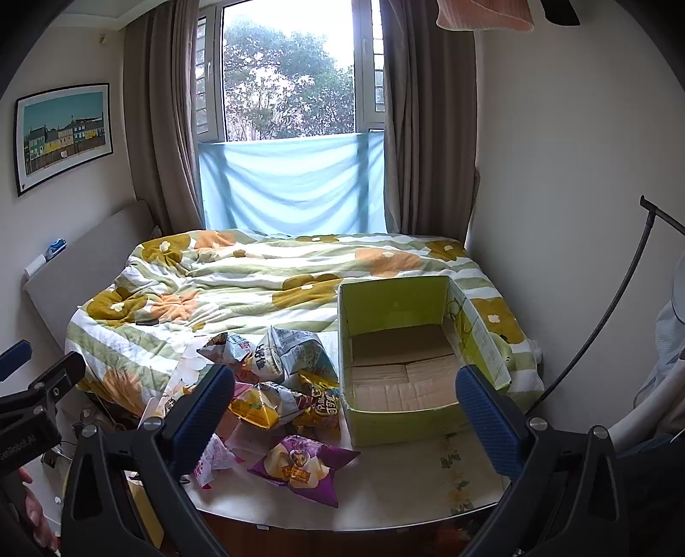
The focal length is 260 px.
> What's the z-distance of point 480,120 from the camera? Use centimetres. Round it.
~107 centimetres
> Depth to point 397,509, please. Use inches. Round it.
~11 inches
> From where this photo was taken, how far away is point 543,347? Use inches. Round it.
~31 inches
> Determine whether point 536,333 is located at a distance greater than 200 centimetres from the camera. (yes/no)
no
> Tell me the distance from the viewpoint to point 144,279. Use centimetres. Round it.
~96 centimetres
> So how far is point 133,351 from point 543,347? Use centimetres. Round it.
~157 centimetres
